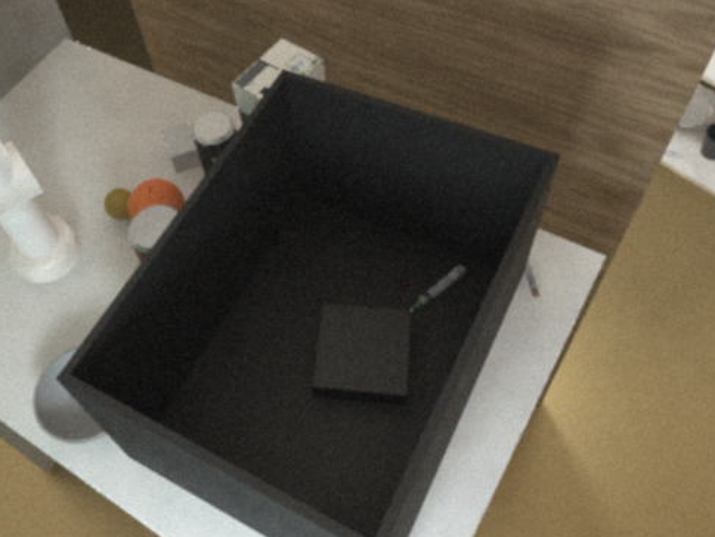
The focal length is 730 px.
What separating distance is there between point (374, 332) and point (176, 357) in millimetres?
220

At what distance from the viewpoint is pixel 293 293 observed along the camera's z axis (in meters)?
0.888

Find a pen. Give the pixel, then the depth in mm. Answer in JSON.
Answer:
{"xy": [439, 287], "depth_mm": 876}

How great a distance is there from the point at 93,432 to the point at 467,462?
0.405 m

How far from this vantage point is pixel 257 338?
2.817ft

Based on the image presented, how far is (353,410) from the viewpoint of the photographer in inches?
31.96

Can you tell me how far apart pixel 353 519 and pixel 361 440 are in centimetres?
8.2

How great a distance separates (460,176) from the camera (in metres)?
0.788

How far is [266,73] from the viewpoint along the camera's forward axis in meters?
0.847

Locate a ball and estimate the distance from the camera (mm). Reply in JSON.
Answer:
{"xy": [117, 203], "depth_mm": 922}

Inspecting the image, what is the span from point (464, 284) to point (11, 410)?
55.1 cm

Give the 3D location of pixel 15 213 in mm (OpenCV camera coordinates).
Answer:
(-396, -63, 809)

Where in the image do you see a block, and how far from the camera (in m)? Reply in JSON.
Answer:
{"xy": [180, 147], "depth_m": 0.971}

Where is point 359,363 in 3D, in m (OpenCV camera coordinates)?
(0.001, 0.103, 0.809)

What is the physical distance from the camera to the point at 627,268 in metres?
1.918

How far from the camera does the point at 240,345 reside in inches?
33.63

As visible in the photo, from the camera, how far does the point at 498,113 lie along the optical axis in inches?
41.55
